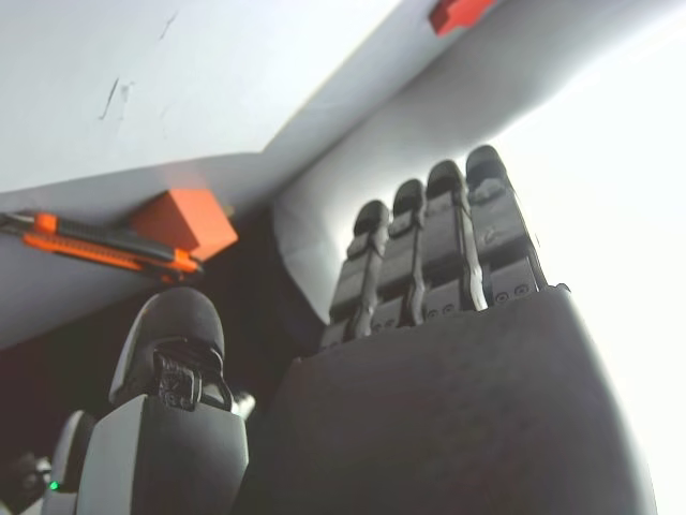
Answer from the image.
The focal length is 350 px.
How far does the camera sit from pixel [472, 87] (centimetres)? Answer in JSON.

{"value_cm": 36.1}

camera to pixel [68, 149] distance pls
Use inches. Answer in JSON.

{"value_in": 7.0}

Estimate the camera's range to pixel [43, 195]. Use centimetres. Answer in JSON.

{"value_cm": 20.8}

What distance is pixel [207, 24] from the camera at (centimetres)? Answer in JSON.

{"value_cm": 15.2}

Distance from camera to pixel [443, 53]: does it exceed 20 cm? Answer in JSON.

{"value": true}

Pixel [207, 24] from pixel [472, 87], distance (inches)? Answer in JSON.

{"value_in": 11.3}

